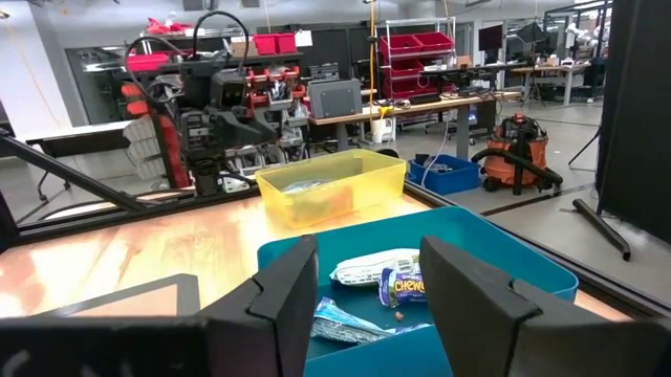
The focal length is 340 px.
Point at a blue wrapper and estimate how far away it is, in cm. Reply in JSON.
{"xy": [402, 286], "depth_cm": 36.5}
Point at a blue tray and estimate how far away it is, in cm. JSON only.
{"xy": [451, 223], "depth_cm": 43.4}
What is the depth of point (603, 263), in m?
1.782
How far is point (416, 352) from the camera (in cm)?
25.4
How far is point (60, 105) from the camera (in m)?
4.186
